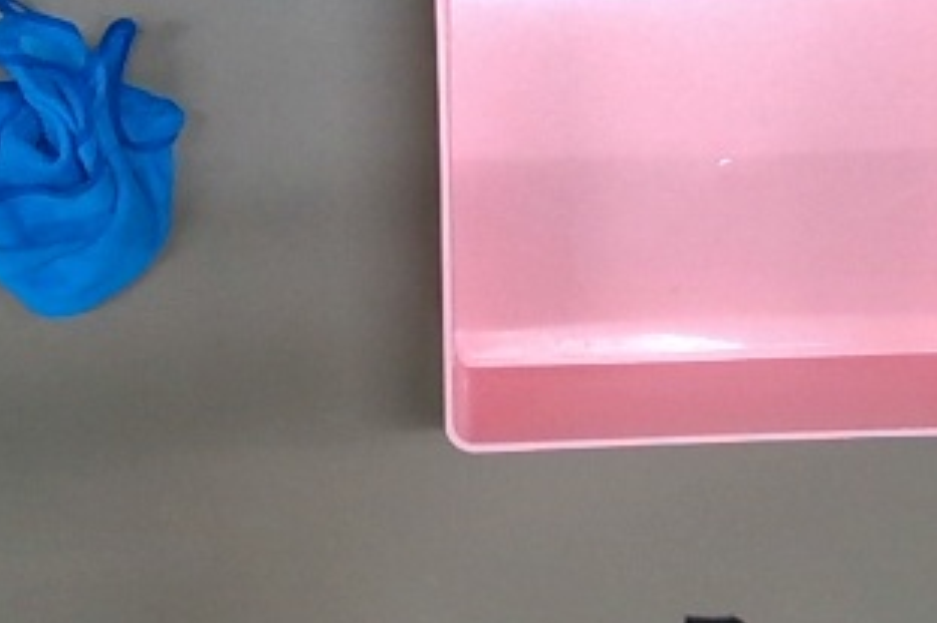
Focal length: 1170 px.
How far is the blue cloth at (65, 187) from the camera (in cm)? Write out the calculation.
Actual size ≈ 14.8 cm
Opposite edges: (46, 313), (88, 43)
Size in pixels = sqrt((88 - 46)^2 + (313 - 43)^2) = 273 px
Depth = focal length * actual size / size in pixels = 1170 * 14.8 / 273 = 63.4 cm
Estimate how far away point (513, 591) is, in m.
0.677
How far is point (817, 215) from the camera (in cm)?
63.8
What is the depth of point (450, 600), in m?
0.678
